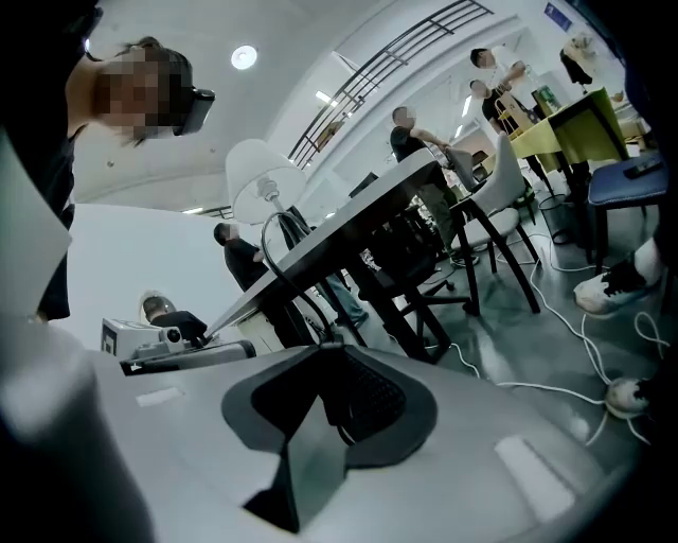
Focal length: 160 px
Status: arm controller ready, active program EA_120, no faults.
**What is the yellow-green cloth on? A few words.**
On a table

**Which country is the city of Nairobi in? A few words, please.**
Kenya

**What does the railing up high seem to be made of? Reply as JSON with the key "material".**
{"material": "metal"}

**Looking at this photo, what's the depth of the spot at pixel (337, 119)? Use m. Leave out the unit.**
2.75

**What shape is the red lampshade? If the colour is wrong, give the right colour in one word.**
White

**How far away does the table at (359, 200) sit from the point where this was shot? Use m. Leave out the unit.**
0.14

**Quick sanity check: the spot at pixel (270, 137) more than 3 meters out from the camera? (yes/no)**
yes

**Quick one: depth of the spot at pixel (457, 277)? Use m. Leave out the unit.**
1.23

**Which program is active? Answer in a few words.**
EA_120

